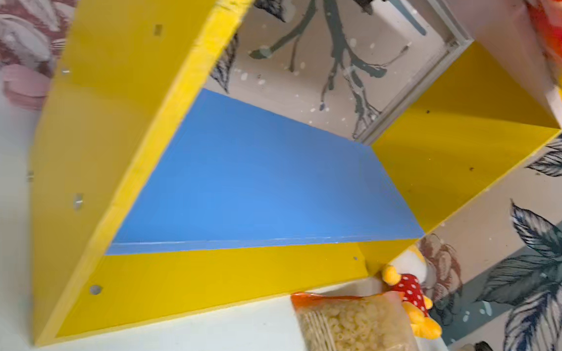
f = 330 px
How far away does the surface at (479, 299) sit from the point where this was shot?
65.9cm or so.

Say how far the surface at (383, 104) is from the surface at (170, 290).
66.9cm or so.

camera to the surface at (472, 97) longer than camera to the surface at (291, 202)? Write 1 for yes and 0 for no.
1

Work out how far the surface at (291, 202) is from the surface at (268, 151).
The distance is about 7.5cm.

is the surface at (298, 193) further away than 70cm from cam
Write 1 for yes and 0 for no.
0

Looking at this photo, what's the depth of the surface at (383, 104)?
84.0cm from the camera.

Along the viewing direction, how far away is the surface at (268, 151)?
Looks like 41.3cm.

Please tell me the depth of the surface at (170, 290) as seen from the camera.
Close to 38.1cm.

